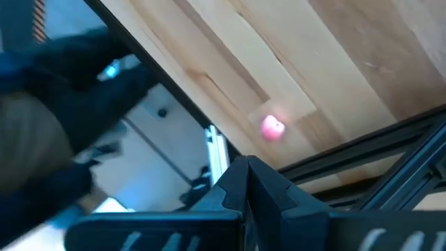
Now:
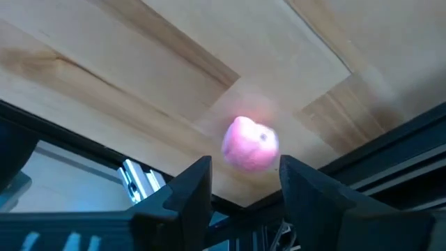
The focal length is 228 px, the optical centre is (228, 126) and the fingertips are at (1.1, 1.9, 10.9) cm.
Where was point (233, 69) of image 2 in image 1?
[268, 94]
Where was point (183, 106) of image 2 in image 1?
[245, 105]
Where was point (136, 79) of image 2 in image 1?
[230, 89]
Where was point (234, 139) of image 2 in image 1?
[263, 124]
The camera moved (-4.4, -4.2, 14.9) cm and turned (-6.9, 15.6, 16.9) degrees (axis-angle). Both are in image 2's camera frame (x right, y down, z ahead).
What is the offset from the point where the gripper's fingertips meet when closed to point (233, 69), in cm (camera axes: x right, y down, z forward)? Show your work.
In image 1: (268, 94)
Lens distortion: small
Corrected for the turn = (268, 94) rotated by (6.9, -15.6, -16.9) degrees = (191, 64)
Shift in x = 191 - 233 = -42 px
Pixels from centre = 191 - 228 = -37 px
Depth = (focal length × move right - pixels from centre × move ahead) / shift = (228 × (-4.4) - (-37) × 14.9) / (-42) = (-1003.2 - (-551.3)) / (-42) = -451.9 / (-42) = 10.8 cm
Right of the camera = (x - centre x) × depth / focal length = (233 - 228) × 10.8 / 228 = 0.2 cm
Down from the camera = (y - centre y) × depth / focal length = (69 - 126) × 10.8 / 228 = -2.7 cm
Offset = (right, down, depth) - fingertips = (0.2, -2.7, 10.8) - (1.1, 1.9, 10.9) = (-0.9, -4.6, -0.1) cm
Would closing now pinch that exact spot? no
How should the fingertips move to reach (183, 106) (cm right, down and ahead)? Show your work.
In image 1: (245, 105)
Lens distortion: small
Corrected for the turn = (245, 105) rotated by (6.9, -15.6, -16.9) degrees = (171, 82)
Shift in y = 82 - 106 = -24 px
Pixels from centre = 82 - 126 = -44 px
Depth = (focal length × move down - pixels from centre × move ahead) / shift = (228 × (-4.2) - (-44) × 14.9) / (-24) = (-957.6 - (-655.6)) / (-24) = -302 / (-24) = 12.6 cm
Right of the camera = (x - centre x) × depth / focal length = (183 - 228) × 12.6 / 228 = -2.5 cm
Down from the camera = (y - centre y) × depth / focal length = (106 - 126) × 12.6 / 228 = -1.1 cm
Offset = (right, down, depth) - fingertips = (-2.5, -1.1, 12.6) - (1.1, 1.9, 10.9) = (-3.6, -3.0, 1.7) cm
Would closing now pinch that exact spot? no
